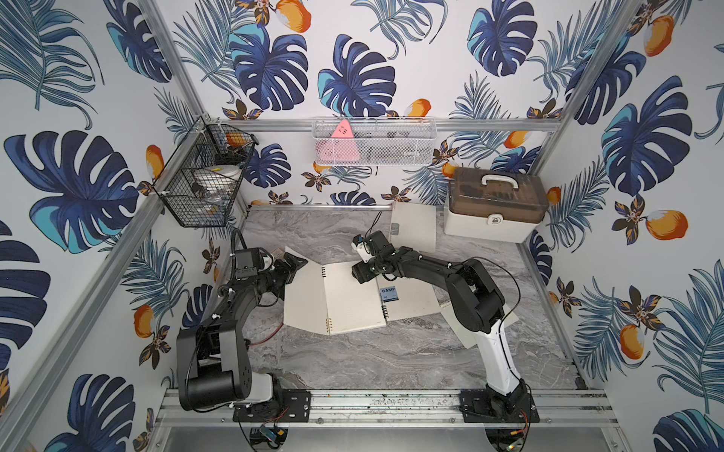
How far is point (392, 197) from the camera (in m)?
1.253
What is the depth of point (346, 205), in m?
1.289
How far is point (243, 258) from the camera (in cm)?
71.6
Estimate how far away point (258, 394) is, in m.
0.586
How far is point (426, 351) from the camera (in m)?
0.860
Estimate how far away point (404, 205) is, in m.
1.261
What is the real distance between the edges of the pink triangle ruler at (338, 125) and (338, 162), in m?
0.114
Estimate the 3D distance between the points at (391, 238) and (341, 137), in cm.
42.9
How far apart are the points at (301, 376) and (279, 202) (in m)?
0.757
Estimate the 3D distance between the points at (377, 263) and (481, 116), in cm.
60.8
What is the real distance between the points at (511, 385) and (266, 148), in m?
1.050
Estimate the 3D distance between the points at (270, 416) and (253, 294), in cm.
33.5
